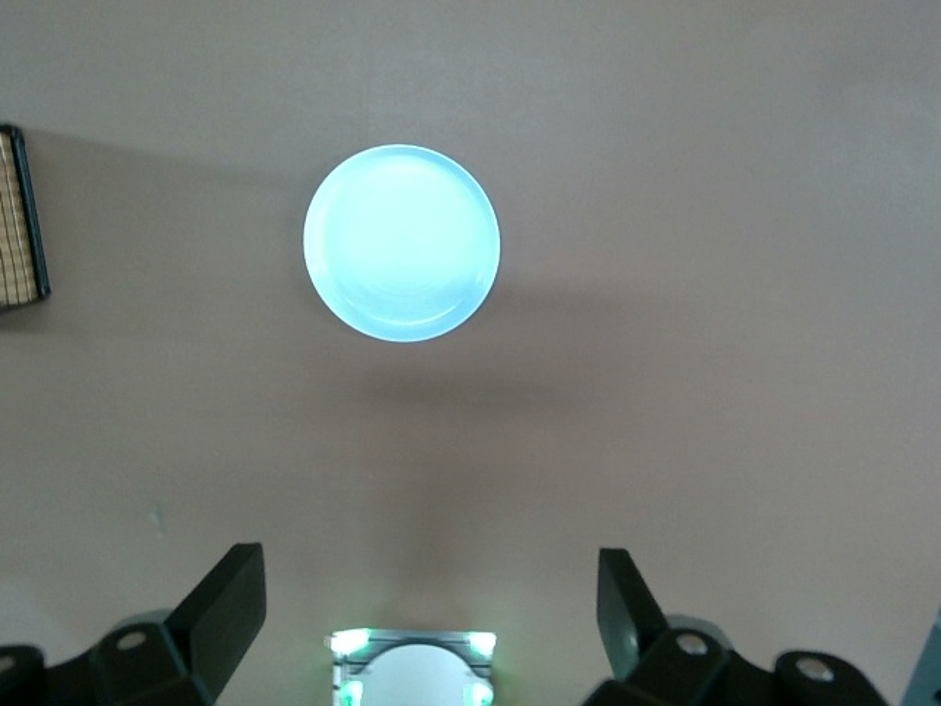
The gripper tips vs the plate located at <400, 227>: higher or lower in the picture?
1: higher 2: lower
2
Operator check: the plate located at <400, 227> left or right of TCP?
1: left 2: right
1
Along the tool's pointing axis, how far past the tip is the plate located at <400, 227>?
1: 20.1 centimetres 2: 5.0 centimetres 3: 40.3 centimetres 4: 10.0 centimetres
3
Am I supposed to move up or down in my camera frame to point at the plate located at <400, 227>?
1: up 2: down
1
